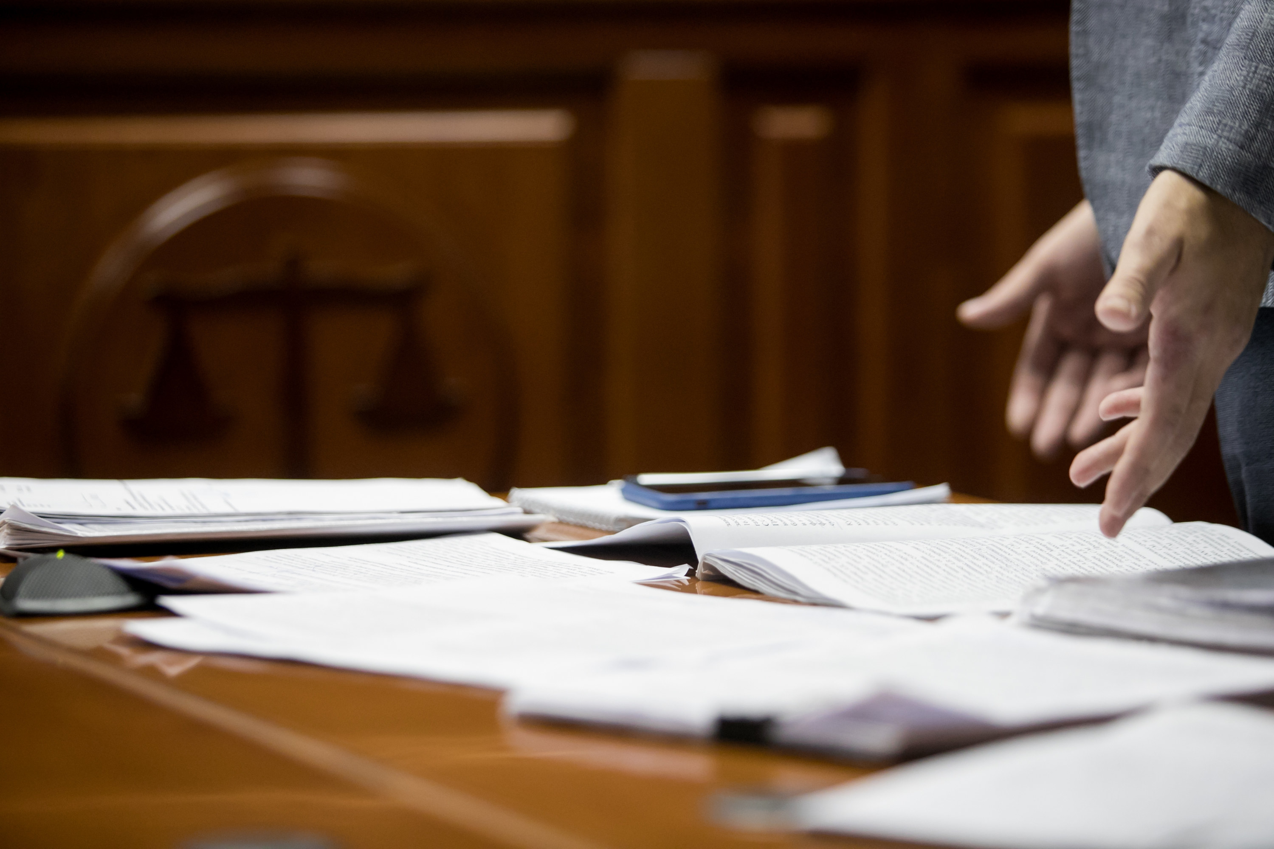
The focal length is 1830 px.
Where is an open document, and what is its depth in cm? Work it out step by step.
Position in the image: (864, 524)
Opposite edges: (548, 545), (1170, 519)
Span in the image = √((1170 - 548)² + (545 - 519)²) = 623 px
Actual span ≈ 30.3 cm
Depth = focal length · actual span / span in the image = 1830 · 30.3 / 623 = 89.0 cm
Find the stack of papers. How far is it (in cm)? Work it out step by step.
Position in the image: (501, 624)
Opposite edges: (135, 624), (920, 624)
Span in the image = 920 - 135 = 785 px
Actual span ≈ 29.7 cm
Depth = focal length · actual span / span in the image = 1830 · 29.7 / 785 = 69.2 cm
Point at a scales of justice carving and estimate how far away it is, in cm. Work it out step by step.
Position in the image: (297, 310)
Opposite edges: (71, 317), (511, 355)
Span in the image = √((511 - 71)² + (355 - 317)²) = 442 px
Actual span ≈ 39.1 cm
Depth = focal length · actual span / span in the image = 1830 · 39.1 / 442 = 161.9 cm
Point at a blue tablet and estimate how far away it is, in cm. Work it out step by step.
Position in the image: (754, 495)
Opposite edges: (627, 498), (915, 485)
Span in the image = √((915 - 627)² + (498 - 485)²) = 288 px
Actual span ≈ 15.4 cm
Depth = focal length · actual span / span in the image = 1830 · 15.4 / 288 = 97.9 cm
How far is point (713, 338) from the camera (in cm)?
165.2
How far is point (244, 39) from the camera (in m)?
1.639
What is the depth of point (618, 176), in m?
1.661
